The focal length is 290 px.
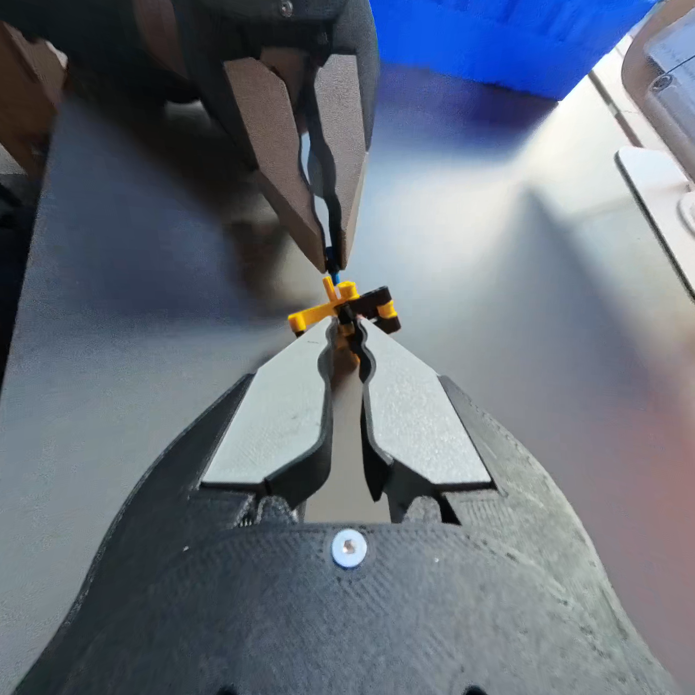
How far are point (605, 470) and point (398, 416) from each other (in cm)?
20.5

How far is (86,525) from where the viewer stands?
12.6 centimetres

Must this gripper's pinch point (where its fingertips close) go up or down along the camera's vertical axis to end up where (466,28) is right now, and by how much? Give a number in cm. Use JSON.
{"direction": "up", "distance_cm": 29.2}

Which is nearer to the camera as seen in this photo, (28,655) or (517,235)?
(28,655)

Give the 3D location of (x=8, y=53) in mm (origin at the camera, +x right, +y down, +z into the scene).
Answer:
(-764, -664, 657)

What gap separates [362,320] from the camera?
0.425 ft

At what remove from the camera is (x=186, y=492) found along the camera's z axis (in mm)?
62

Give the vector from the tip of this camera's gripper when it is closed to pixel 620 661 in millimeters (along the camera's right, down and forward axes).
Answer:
(39, 58, -112)

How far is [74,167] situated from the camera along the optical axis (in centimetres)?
18.4

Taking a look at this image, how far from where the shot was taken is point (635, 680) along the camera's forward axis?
3.9cm

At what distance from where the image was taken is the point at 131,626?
0.04 m

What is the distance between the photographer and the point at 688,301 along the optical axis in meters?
0.28

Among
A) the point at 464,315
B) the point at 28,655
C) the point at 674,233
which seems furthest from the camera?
the point at 674,233

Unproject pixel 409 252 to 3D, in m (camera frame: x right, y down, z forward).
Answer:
(0.048, -0.073, 0.223)

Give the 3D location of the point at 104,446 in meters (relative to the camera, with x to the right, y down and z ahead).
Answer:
(-0.115, 0.047, 0.138)

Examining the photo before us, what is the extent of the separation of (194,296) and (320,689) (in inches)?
6.99

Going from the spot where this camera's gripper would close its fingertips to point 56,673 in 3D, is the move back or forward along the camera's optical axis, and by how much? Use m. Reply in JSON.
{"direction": "back", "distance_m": 0.113}

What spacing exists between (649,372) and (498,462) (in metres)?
0.27

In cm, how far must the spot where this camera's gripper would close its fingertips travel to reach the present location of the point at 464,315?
10.6

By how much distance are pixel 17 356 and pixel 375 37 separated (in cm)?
23.6

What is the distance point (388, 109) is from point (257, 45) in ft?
0.63

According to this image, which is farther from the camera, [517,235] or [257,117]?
[517,235]

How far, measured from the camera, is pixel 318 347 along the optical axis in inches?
4.28

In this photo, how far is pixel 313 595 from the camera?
44mm

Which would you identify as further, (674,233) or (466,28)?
(674,233)

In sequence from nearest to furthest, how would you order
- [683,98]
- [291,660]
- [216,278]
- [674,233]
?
[291,660] < [216,278] < [683,98] < [674,233]

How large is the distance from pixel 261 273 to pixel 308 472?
0.15 m
